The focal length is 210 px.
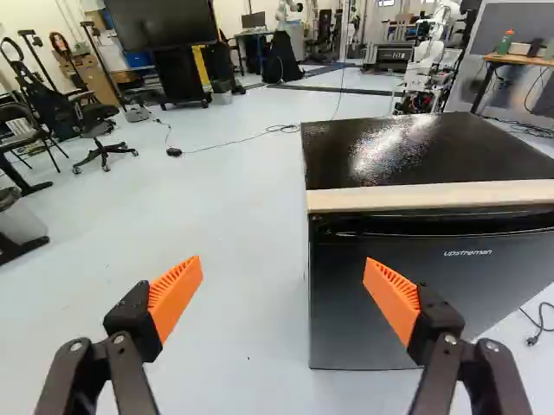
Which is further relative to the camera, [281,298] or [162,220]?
[162,220]

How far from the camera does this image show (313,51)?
5.91m

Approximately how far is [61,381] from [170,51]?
4.28 metres

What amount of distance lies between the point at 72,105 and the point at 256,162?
1545 mm

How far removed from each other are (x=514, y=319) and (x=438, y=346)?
1283 mm

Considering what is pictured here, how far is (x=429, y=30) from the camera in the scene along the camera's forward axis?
192.1 centimetres

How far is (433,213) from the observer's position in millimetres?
294

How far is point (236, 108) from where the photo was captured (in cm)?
361.8

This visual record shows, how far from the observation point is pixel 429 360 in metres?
0.09

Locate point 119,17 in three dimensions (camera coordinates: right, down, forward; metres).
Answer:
(-2.174, -2.589, 2.534)

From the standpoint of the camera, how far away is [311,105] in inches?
135.97

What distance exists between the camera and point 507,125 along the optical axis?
8.049 feet

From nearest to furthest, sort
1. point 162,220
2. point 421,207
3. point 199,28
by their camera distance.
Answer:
point 421,207 → point 162,220 → point 199,28

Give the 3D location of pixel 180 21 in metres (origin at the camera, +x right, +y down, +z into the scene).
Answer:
(-1.364, -2.519, 2.570)

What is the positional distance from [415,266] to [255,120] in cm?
317.3

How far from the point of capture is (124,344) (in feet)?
0.32

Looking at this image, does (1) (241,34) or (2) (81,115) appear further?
(1) (241,34)
